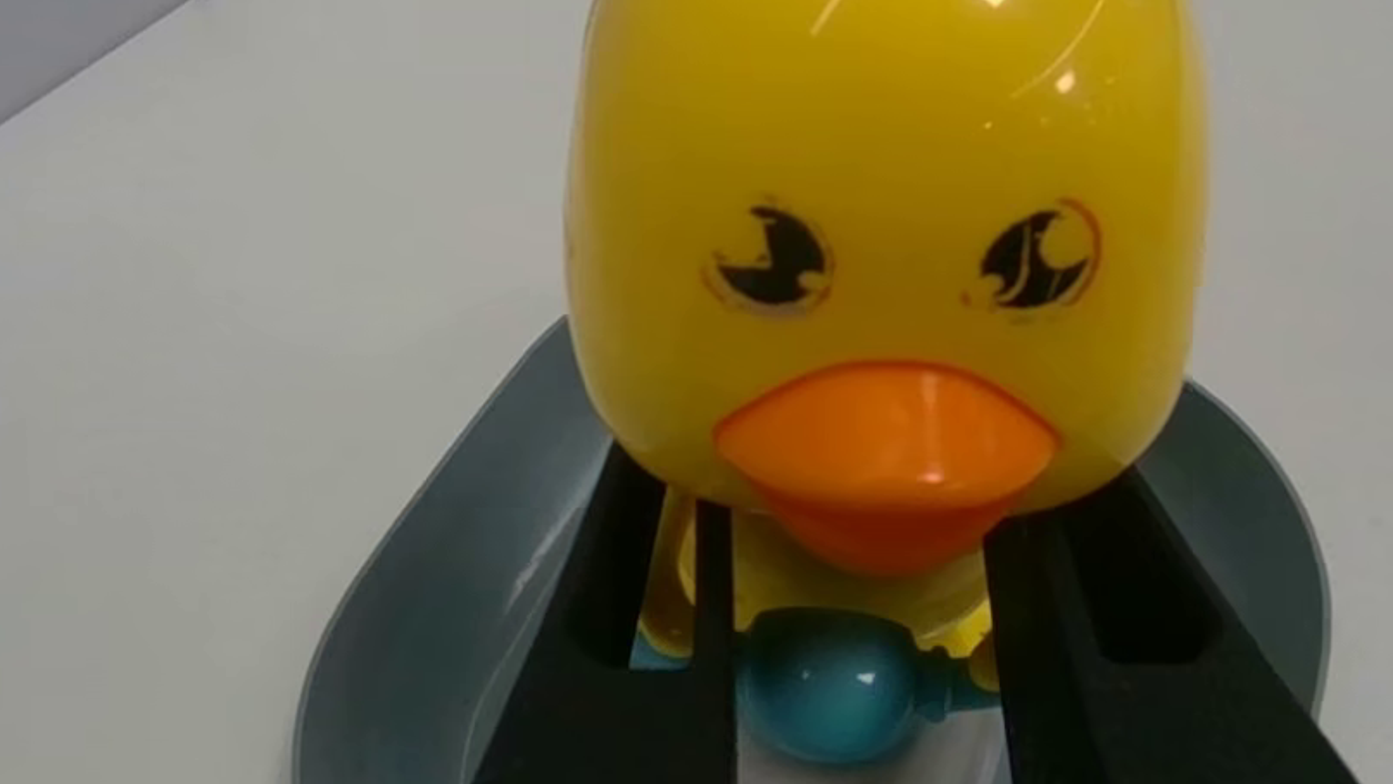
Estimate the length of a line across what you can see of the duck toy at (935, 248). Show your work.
True span ≈ 4.9 cm
Endpoints: (567, 248), (1198, 248)
Span in the image = 1198 - 567 = 631 px
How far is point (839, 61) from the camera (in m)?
0.073
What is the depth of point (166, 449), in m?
0.226
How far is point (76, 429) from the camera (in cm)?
23.1
